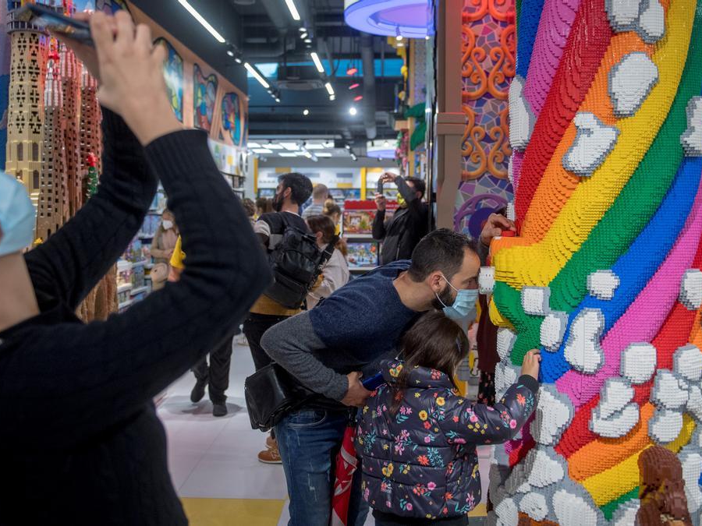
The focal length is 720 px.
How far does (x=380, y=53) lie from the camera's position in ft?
59.8

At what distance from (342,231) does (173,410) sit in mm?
3522

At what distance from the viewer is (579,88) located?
1736mm

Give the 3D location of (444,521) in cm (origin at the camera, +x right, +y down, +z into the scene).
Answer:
(28, 78, 216)

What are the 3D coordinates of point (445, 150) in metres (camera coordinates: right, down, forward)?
(0.51, -0.60, 3.86)

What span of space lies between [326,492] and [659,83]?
5.25 feet

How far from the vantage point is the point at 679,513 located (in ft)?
4.25

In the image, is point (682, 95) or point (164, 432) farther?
point (682, 95)

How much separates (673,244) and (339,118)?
73.9ft

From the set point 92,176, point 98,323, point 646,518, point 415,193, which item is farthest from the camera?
point 415,193

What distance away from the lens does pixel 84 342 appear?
0.82 metres

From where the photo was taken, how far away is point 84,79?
3.44 m

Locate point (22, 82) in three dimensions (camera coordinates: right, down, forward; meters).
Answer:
(-1.49, -0.82, 3.22)

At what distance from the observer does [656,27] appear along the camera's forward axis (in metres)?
1.67

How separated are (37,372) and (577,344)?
1.27 meters

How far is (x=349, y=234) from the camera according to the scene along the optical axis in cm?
878

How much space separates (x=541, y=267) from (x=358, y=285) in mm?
675

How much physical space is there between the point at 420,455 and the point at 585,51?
3.89 feet

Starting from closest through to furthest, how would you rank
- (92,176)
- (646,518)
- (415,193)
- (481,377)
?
(646,518), (92,176), (481,377), (415,193)

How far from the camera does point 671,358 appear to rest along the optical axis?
5.72 ft

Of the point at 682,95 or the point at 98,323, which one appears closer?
the point at 98,323

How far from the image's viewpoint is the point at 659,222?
170 cm

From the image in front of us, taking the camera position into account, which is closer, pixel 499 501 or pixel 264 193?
pixel 499 501
